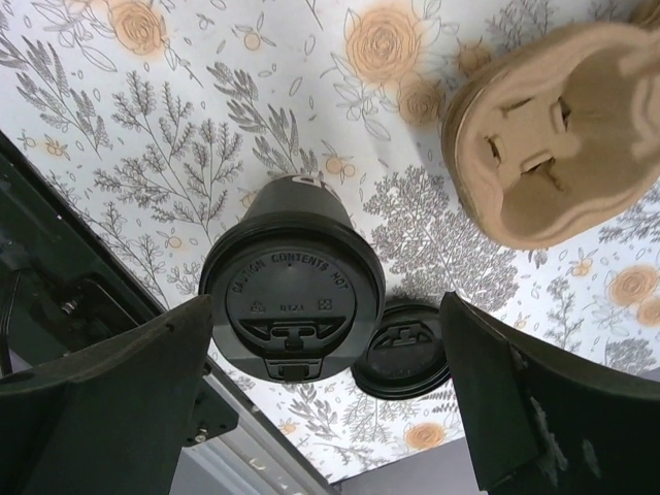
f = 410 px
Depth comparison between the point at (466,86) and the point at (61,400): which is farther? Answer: The point at (466,86).
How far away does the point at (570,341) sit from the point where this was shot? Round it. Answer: Approximately 0.36 m.
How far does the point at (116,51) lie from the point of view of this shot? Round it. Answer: Approximately 0.23 m.
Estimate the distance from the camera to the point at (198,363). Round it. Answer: Approximately 0.13 m.
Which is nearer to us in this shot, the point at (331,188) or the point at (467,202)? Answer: The point at (467,202).
